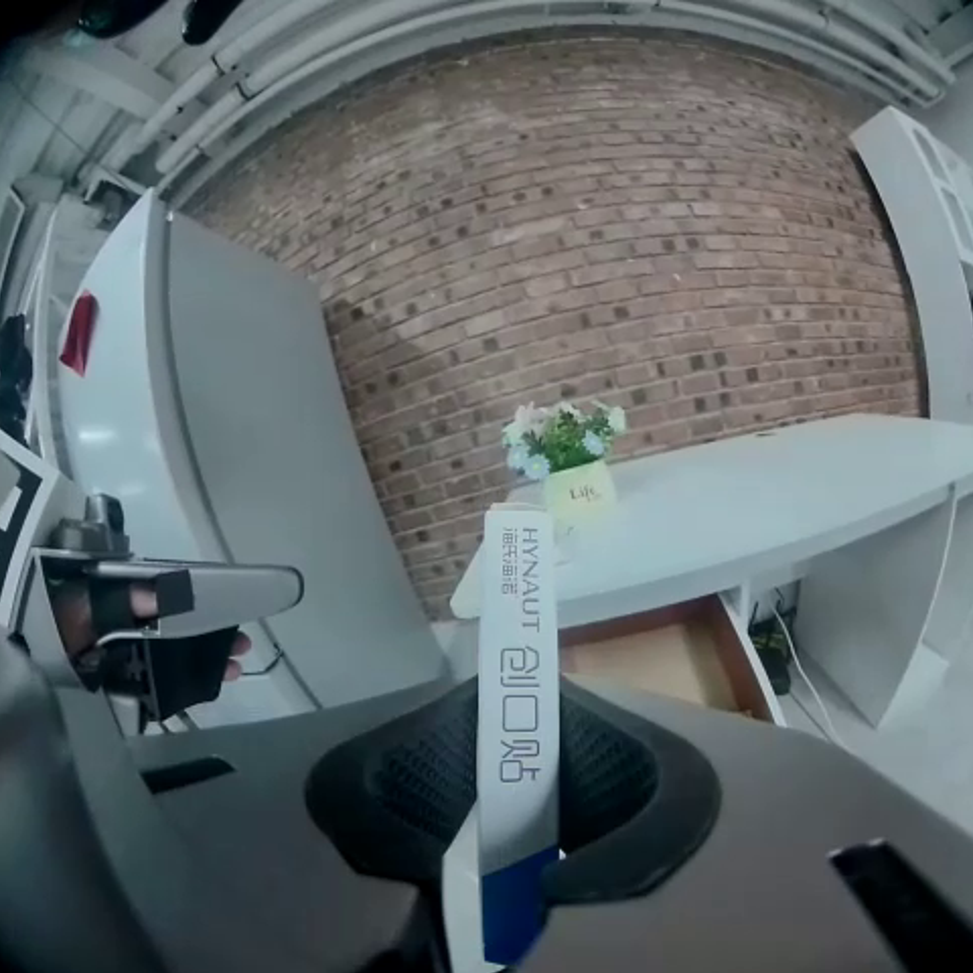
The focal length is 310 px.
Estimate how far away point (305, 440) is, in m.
0.544
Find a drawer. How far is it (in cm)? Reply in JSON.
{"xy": [688, 649], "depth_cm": 42.9}
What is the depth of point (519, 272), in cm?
66.7
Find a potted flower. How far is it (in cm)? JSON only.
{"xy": [558, 444], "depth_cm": 42.6}
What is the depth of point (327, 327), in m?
0.707
